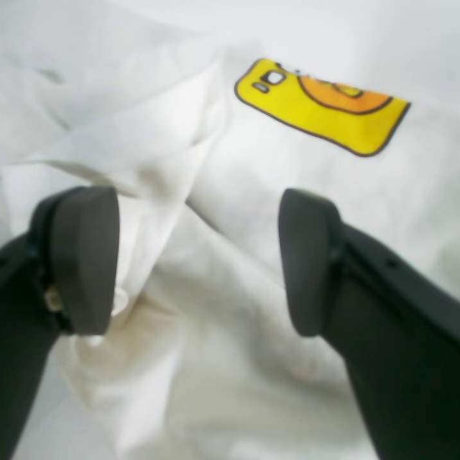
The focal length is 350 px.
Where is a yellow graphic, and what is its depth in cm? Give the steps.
Location: (350, 115)
Edges: (236, 84), (393, 131)
Size in pixels = √((393 − 236)² + (131 − 84)²) = 164 px
Real size ≈ 8.2 cm
Distance from the camera = focal length × real size / size in pixels = 350 × 8.2 / 164 = 17.5 cm
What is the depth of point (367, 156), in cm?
16.6
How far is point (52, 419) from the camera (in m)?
0.206
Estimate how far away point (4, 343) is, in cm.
7.0
